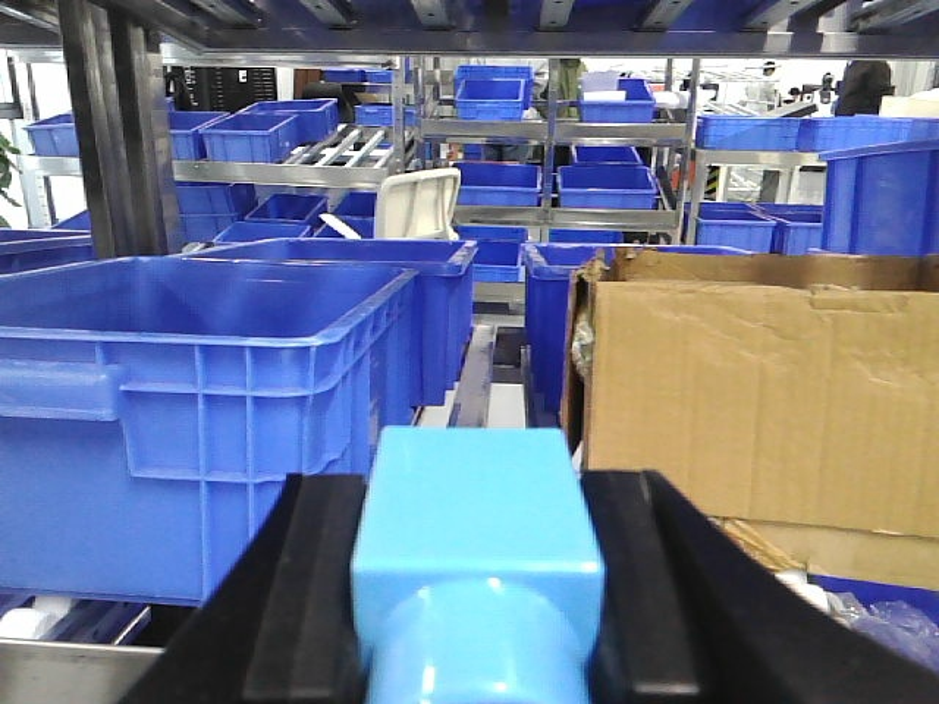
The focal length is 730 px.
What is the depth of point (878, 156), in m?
1.011
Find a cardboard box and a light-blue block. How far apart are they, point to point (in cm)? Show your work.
Cardboard box: at (763, 398), depth ≈ 48.1 cm
Light-blue block: at (477, 544), depth ≈ 9.1 cm
Difference in the image plane ≈ 19.3 cm
Depth difference = 48.1 − 9.1 = 39.0 cm
Straight-line distance = √(difference in the image plane² + depth difference²) = √(19.3² + 39.0²) = 43.5 cm
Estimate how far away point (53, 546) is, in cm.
42.4
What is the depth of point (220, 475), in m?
0.403
